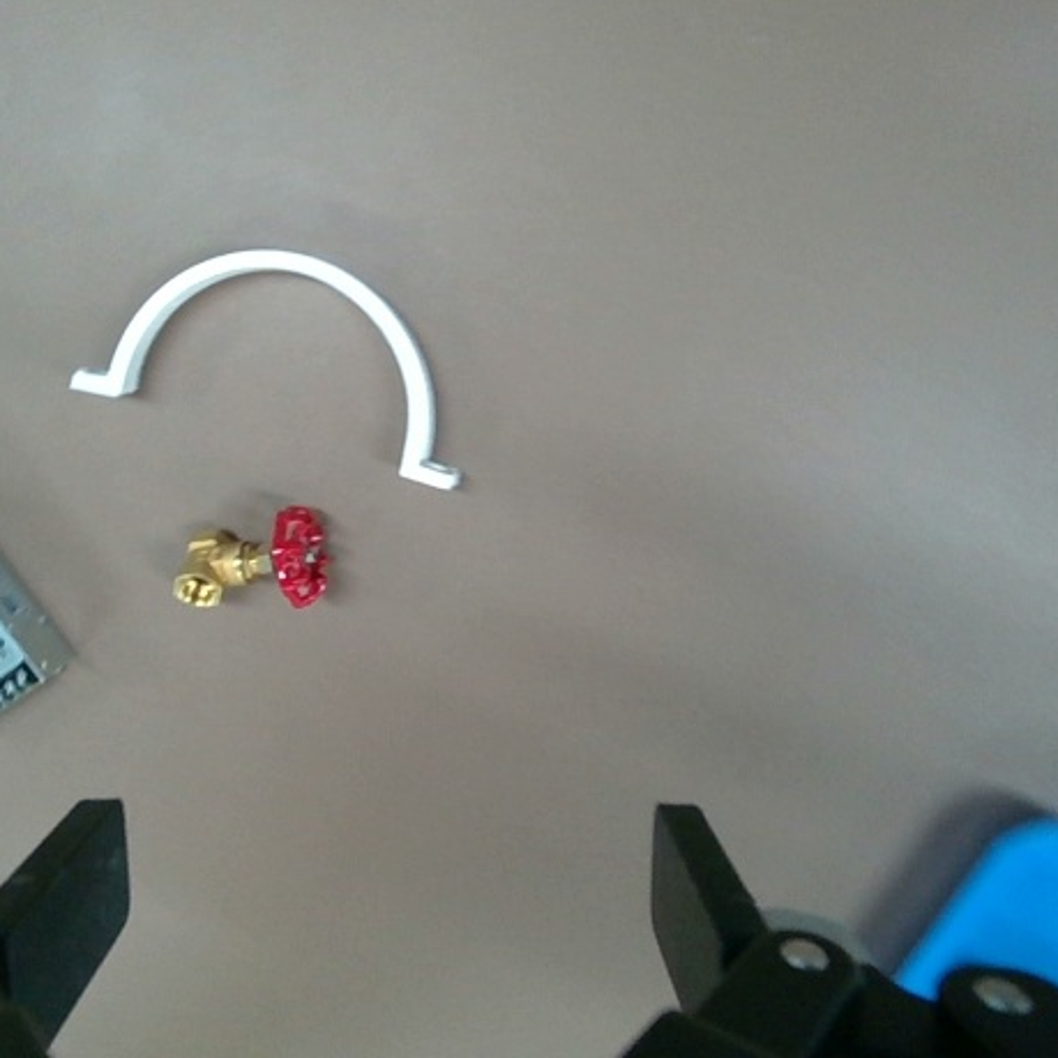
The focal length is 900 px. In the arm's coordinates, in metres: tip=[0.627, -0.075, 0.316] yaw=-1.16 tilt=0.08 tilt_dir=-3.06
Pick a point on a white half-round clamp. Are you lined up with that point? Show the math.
White half-round clamp: pixel (275, 263)
Spot straight below the gripper: (442, 533)
Error right in the picture: about -0.080 m
Error up in the picture: about 0.140 m
Picture right, in the arm's axes = (cos(yaw), sin(yaw)) = (cos(-1.16), sin(-1.16)) = (0.399, -0.917)
Picture up, in the arm's axes = (-sin(yaw), cos(yaw)) = (0.917, 0.399)
Move = error right * picture right + error up * picture up = -0.080 * (0.399, -0.917) + 0.140 * (0.917, 0.399) = (0.096, 0.129) m
New position = tip + move = (0.627, -0.075) + (0.096, 0.129) = (0.723, 0.054) m
Length of the move = sqrt(0.096^2 + 0.129^2) = 0.161 m
Lined up (within 0.02 m)? 0.161 >= 0.02, so no
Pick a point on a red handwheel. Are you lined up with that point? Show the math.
Red handwheel: pixel (300, 556)
Spot straight below the gripper: (442, 533)
Error right in the picture: about -0.069 m
Error up in the picture: about -0.003 m
Picture right, in the arm's axes = (cos(yaw), sin(yaw)) = (cos(-1.16), sin(-1.16)) = (0.399, -0.917)
Picture up, in the arm's axes = (-sin(yaw), cos(yaw)) = (0.917, 0.399)
Move = error right * picture right + error up * picture up = -0.069 * (0.399, -0.917) + (-0.003) * (0.917, 0.399) = (-0.030, 0.062) m
New position = tip + move = (0.627, -0.075) + (-0.030, 0.062) = (0.597, -0.013) m
Length of the move = sqrt((-0.030)^2 + 0.062^2) = 0.069 m
Lined up (within 0.02 m)? 0.069 >= 0.02, so no
